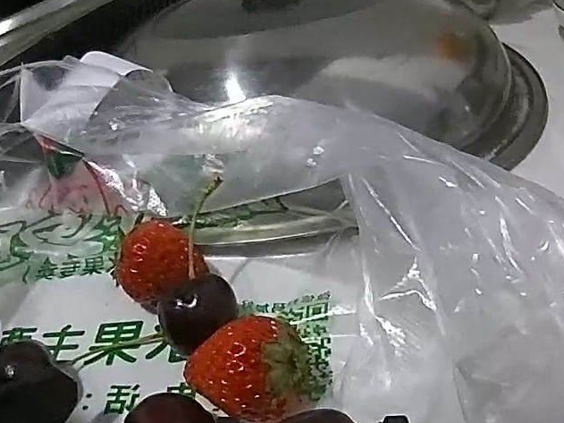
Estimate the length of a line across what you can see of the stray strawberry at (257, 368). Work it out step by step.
Actual size ≈ 3.2 cm
Endpoints: (218, 407), (295, 331)
Size in the image = √((295 - 218)² + (407 - 331)²) = 108 px
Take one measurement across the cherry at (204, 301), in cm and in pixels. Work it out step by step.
Actual size ≈ 2.9 cm
Endpoints: (164, 334), (228, 283)
Size in the image = √((228 - 164)² + (334 - 283)²) = 82 px
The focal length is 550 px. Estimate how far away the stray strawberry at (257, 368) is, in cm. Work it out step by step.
Distance from the camera = focal length · actual size / size in the image = 550 · 3.2 / 108 = 16.3 cm
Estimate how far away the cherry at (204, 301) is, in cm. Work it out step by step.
Distance from the camera = focal length · actual size / size in the image = 550 · 2.9 / 82 = 19.5 cm
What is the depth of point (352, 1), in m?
0.27
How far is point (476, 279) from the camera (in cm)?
13.6
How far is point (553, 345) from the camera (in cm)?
11.8
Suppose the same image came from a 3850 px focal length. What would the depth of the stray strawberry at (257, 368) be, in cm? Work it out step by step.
Distance from the camera = focal length · actual size / size in the image = 3850 · 3.2 / 108 = 114.1 cm
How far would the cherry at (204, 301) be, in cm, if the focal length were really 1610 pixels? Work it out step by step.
Distance from the camera = focal length · actual size / size in the image = 1610 · 2.9 / 82 = 56.9 cm
